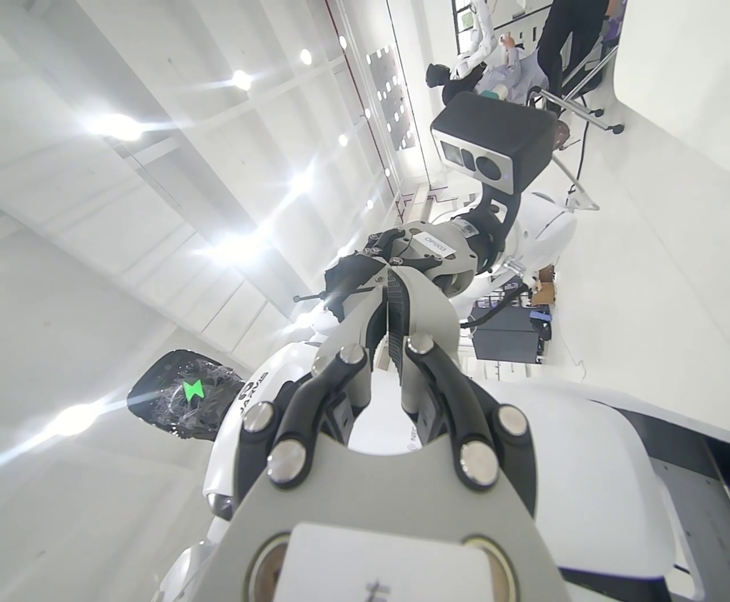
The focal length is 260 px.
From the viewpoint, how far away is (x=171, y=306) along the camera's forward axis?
9.056 feet

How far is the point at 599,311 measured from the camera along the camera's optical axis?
244.0cm

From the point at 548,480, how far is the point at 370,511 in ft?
0.98

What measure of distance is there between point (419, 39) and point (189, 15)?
3.68 metres

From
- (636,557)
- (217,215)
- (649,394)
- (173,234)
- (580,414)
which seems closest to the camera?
(636,557)

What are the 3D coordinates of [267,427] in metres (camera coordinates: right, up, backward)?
(-0.033, -0.040, -0.069)

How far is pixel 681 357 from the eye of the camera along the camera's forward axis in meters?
1.35

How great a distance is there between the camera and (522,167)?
5.48 inches

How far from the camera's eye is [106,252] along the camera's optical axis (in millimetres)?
2337

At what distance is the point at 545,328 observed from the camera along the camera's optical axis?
14.393 feet

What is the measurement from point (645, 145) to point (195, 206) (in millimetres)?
4123

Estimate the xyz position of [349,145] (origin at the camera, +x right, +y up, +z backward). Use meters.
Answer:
(-0.731, 2.673, -4.963)

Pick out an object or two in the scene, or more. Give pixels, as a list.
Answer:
- zip tie (311, 297)

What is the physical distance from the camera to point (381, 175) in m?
5.97

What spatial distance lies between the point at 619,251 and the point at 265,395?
2.64m

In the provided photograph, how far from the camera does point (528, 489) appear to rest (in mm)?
56

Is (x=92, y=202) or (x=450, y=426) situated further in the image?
(x=92, y=202)

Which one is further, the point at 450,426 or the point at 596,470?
the point at 596,470
